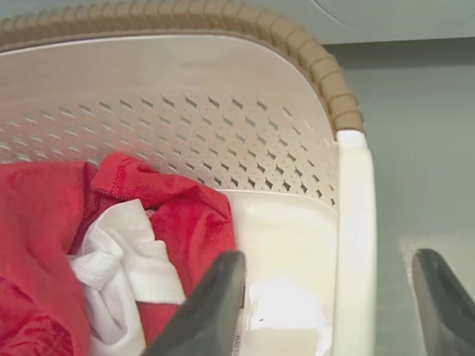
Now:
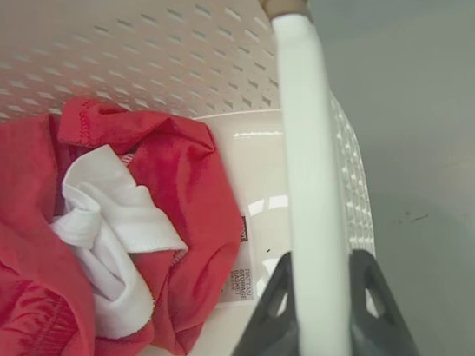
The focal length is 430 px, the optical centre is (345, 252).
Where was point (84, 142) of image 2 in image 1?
moved
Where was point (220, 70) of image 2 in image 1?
moved
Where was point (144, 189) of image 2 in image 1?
moved
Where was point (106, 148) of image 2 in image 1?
moved
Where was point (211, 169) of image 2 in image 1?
moved
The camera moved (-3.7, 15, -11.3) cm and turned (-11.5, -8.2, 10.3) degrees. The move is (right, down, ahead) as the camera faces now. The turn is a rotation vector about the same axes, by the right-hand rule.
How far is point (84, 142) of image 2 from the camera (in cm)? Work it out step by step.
In image 1: it moved, so can't triangulate
Estimated depth ≈ 22.2 cm
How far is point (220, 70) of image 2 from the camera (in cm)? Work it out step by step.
In image 1: it moved, so can't triangulate
Estimated depth ≈ 20.0 cm
